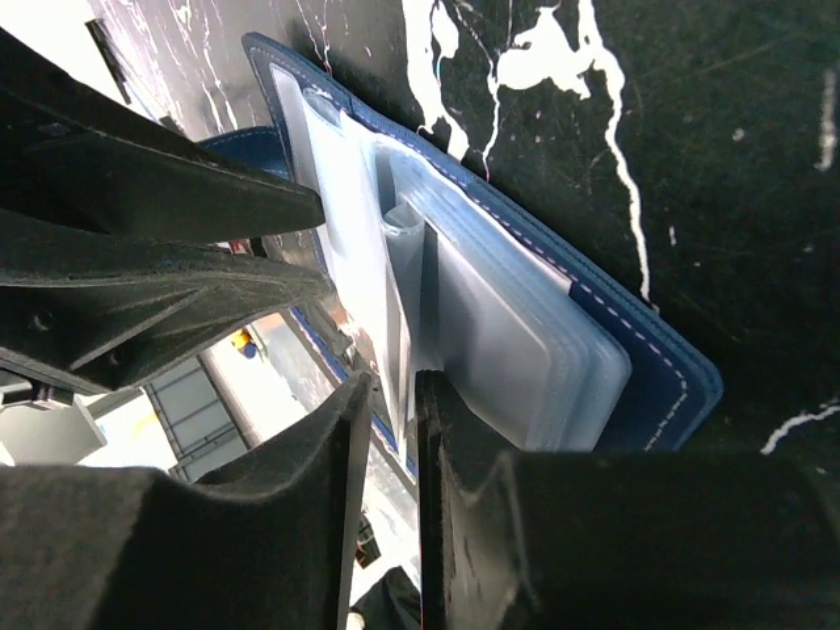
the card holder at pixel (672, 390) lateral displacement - 4.7 centimeters to the right
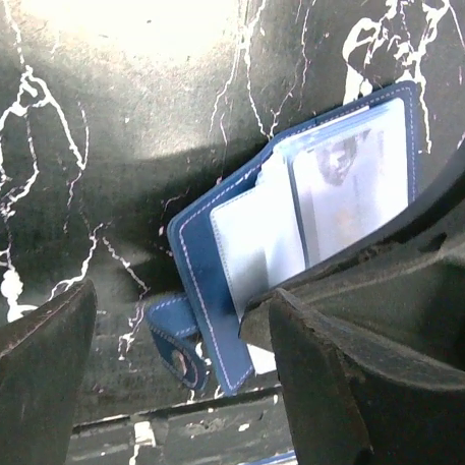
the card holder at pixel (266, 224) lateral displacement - 3.9 centimeters to the right
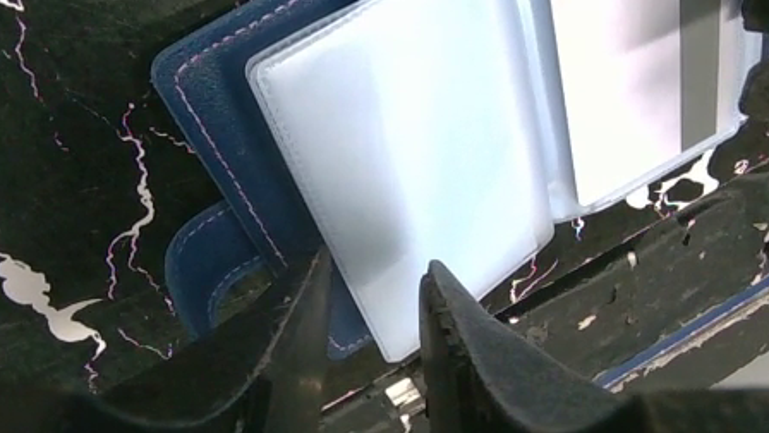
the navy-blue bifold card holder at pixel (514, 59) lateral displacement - 3.2 centimeters to the right
